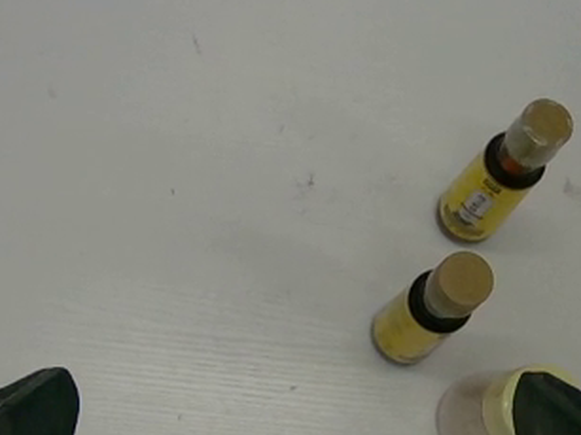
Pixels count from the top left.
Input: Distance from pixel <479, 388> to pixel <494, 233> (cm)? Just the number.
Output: 11.4
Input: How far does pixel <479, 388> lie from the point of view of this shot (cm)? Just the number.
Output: 47.4
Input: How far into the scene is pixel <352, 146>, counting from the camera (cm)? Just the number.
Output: 53.7
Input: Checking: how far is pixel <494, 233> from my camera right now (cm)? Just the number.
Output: 52.2
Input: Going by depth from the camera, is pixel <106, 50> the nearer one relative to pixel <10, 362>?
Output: No
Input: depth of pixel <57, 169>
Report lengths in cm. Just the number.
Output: 51.7
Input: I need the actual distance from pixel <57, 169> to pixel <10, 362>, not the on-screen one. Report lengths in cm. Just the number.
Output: 13.4
